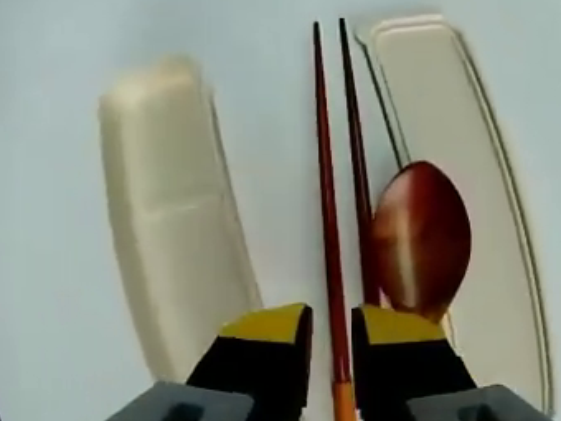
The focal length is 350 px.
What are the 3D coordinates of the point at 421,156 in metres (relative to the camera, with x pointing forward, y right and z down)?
(0.147, 0.064, -0.024)

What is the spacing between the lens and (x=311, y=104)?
0.508ft

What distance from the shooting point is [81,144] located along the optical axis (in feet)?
0.54

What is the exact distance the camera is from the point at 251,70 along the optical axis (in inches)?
6.27

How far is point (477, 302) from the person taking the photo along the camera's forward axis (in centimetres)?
13.8

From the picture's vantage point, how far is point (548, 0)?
14.7 centimetres

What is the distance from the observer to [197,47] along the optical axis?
0.537ft

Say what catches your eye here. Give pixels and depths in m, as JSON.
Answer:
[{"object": "brown spoon", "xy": [423, 236], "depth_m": 0.124}]

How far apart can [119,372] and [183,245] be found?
80 mm

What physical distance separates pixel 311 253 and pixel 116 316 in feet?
0.33

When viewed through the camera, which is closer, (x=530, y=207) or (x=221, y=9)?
(x=530, y=207)

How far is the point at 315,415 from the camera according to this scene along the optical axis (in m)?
0.14

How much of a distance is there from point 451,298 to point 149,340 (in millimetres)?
135

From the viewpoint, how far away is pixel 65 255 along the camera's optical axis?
0.16 m

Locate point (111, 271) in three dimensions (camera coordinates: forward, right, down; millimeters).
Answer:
(157, -84, 33)

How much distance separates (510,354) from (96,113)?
24.6 cm
